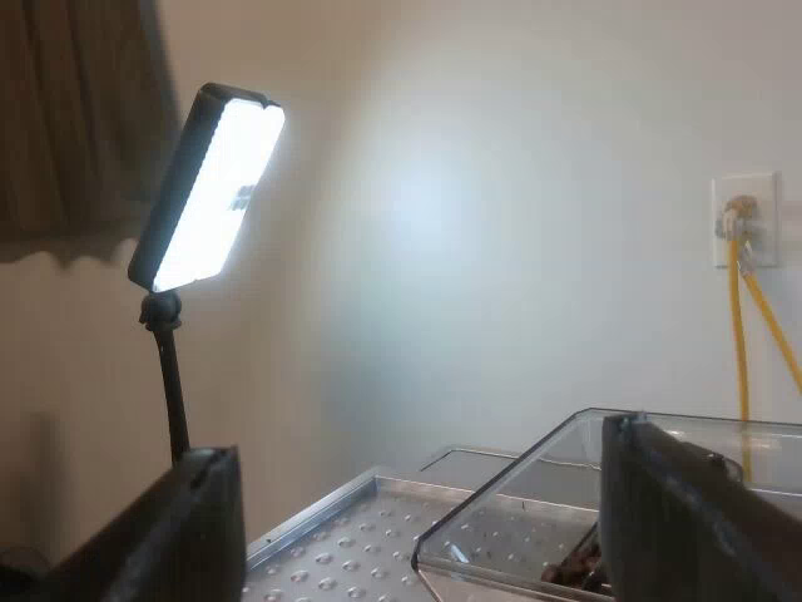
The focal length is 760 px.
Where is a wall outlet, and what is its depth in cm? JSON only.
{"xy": [741, 221], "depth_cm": 98.9}
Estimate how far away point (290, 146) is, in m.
1.46
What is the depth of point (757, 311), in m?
1.02
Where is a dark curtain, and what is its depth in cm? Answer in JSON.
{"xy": [69, 119], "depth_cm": 172.1}
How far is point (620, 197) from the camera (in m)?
1.11
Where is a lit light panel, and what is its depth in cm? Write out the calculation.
Location: (211, 188)
Edge pixels: (170, 289), (248, 90)
Size in the image = √((248 - 170)² + (289 - 90)²) = 214 px
Physical size ≈ 29.4 cm
Distance = focal length · physical size / size in the image = 760 · 29.4 / 214 = 104.4 cm
